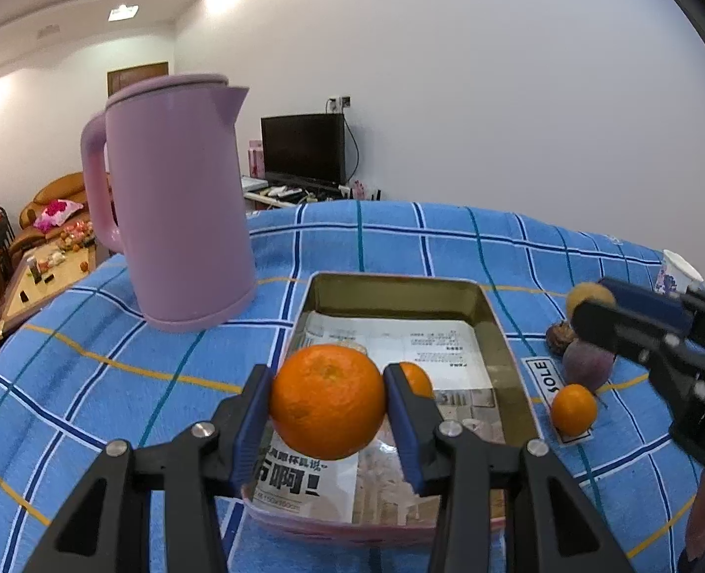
Prompt: Who's closer to the camera, point column 383, row 364 or the rectangular pink-walled tin tray at column 517, row 372?
Response: rectangular pink-walled tin tray at column 517, row 372

Prompt: How much larger is the depth of point column 252, row 132 than that of point column 331, row 421, in cm?
Response: 214.5

Prompt: How far is the large round orange at column 327, row 401 from me, looking through this camera, in cm?
Response: 9.6

Prompt: Determine whether point column 174, row 288 is positioned at a distance of less than 60 centimetres from the camera. (yes/no)
Response: Yes

Prompt: Distance from camera: which is greater, point column 367, row 144 or point column 406, row 418?
Response: point column 367, row 144

Prompt: The rectangular pink-walled tin tray at column 517, row 372 and the large round orange at column 327, row 401: distance, in cm?
Response: 13.1

Prompt: Depth estimate for point column 447, row 252, please. Report lengths in cm.
Response: 35.7

